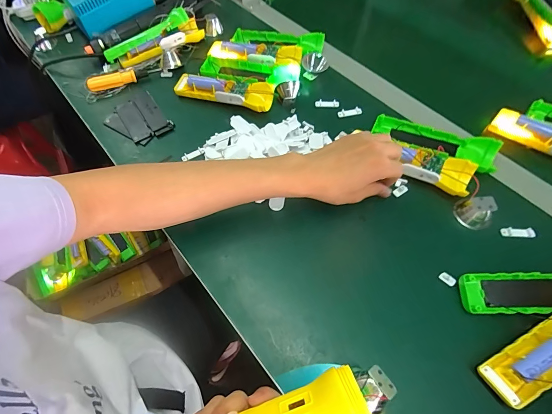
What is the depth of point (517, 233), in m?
0.378
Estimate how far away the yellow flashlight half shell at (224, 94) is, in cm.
50.6
